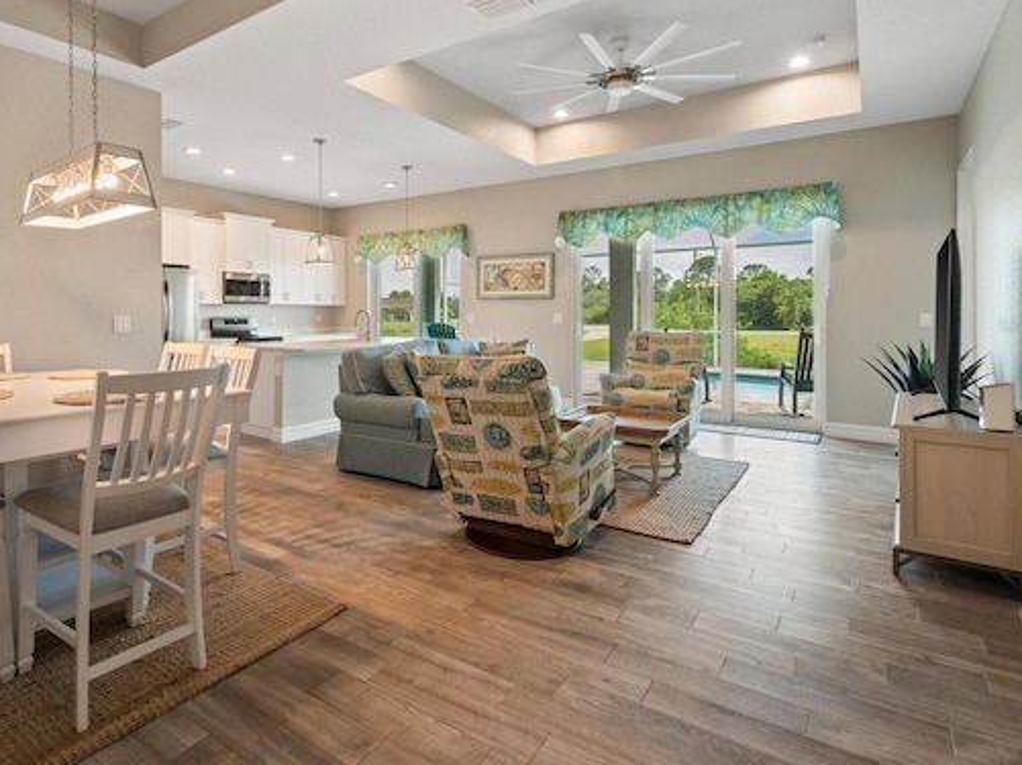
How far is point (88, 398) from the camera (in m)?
2.263
